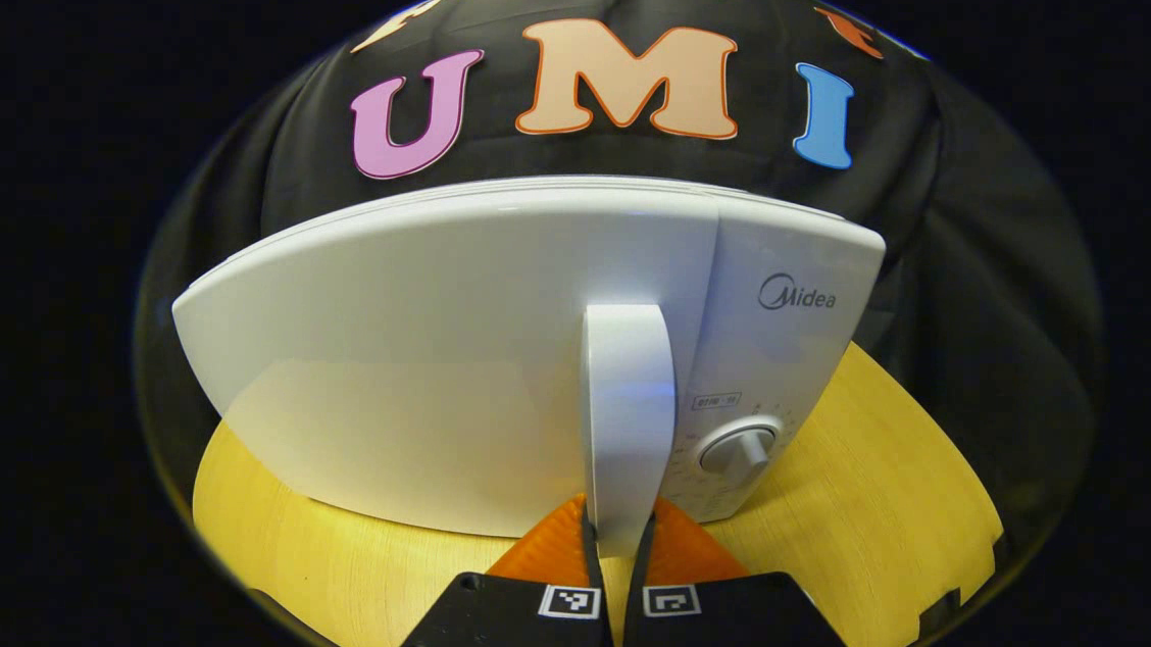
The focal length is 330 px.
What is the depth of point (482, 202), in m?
0.067
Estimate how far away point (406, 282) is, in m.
0.075
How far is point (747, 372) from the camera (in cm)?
10.9
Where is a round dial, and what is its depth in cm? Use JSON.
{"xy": [740, 450], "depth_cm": 12.9}
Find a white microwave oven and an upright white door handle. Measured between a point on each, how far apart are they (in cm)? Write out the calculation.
White microwave oven: pixel (447, 365), depth: about 9.4 cm
Upright white door handle: pixel (628, 416), depth: about 7.6 cm
Offset across the image: about 5.9 cm
Depth offset = 9.4 - 7.6 = 1.8 cm
Straight-line distance = sqrt(offset across the image^2 + depth offset^2) = sqrt(5.9^2 + 1.8^2) = 6.2 cm
